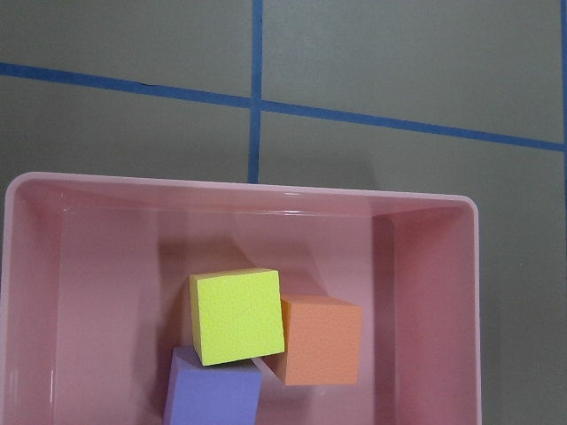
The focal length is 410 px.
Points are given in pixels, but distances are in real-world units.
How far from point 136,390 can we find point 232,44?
311 mm

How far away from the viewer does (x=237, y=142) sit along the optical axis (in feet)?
1.234

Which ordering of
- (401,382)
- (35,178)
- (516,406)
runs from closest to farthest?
(35,178), (401,382), (516,406)

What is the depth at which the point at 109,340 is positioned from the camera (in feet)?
1.078

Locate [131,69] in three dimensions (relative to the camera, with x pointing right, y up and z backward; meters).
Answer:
(-0.129, 0.123, -0.349)

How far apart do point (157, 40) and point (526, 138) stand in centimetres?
42.4

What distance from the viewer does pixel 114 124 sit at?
343 millimetres

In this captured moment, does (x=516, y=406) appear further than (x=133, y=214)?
Yes

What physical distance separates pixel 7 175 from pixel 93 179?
0.399ft

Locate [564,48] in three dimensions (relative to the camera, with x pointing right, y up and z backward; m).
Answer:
(0.355, 0.210, -0.515)

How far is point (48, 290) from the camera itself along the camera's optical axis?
0.297 meters

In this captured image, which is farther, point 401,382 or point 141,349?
point 401,382

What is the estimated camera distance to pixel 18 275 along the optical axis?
24.6cm

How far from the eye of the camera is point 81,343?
0.322 meters

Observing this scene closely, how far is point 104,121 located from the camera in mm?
340

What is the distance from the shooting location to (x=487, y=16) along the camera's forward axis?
1.569 feet

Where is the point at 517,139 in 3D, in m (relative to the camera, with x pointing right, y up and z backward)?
(0.276, 0.088, -0.483)

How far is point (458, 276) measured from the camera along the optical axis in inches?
13.38

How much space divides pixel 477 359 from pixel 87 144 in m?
0.354

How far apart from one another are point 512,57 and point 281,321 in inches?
16.59

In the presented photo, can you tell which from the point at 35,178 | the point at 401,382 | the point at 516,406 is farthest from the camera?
the point at 516,406

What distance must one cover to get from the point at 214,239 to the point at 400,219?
18.0cm

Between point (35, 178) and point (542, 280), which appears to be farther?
point (542, 280)
